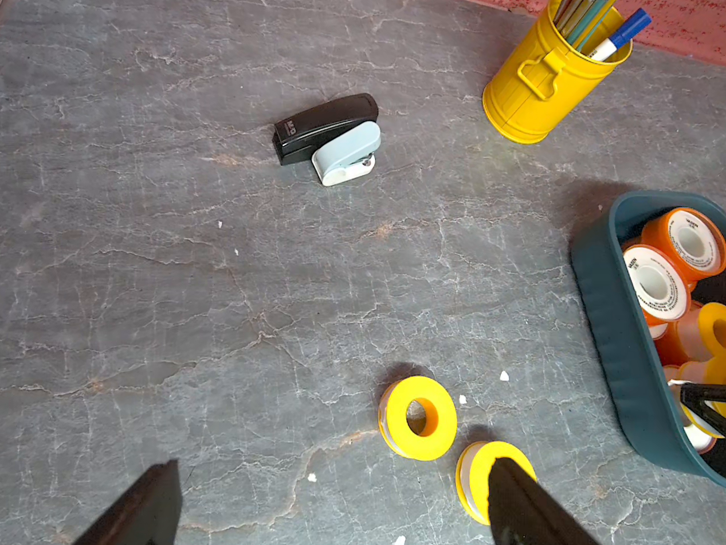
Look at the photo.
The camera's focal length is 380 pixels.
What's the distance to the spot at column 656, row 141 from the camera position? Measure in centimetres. Looks like 54.2 cm.
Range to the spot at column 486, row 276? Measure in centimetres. Around 39.9 cm.
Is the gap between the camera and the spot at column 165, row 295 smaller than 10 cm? no
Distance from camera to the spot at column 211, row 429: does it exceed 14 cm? yes
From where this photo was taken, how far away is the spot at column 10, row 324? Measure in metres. Somewhere near 0.267 m.
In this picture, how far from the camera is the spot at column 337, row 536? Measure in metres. About 0.289 m from the camera.
